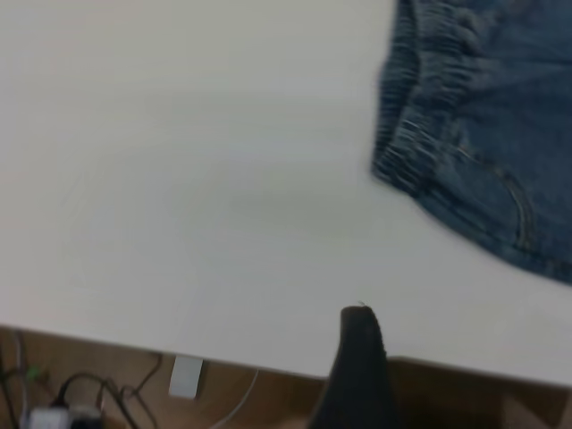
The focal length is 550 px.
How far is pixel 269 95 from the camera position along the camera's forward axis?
494 millimetres

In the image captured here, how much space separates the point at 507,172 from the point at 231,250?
0.235m

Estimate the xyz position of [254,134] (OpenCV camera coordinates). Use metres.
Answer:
(-0.034, -0.077, 0.486)

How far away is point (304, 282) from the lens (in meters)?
0.450

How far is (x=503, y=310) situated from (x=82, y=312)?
33.5 centimetres

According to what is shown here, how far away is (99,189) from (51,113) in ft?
0.304

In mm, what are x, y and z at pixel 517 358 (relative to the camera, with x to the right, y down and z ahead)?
(172, 105, 422)

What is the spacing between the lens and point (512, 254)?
0.439 meters

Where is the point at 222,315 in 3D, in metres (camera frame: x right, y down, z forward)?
(-0.056, 0.076, 0.442)

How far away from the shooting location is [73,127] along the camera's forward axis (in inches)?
19.94

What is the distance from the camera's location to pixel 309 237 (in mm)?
462

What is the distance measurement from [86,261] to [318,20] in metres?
0.300

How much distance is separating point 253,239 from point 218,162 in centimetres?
7.7

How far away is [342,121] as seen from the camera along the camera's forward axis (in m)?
0.482

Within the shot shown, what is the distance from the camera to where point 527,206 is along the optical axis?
44.0 centimetres

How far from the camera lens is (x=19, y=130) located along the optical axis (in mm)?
511

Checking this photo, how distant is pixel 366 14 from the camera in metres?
0.510

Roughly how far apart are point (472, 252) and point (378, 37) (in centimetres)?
21.1
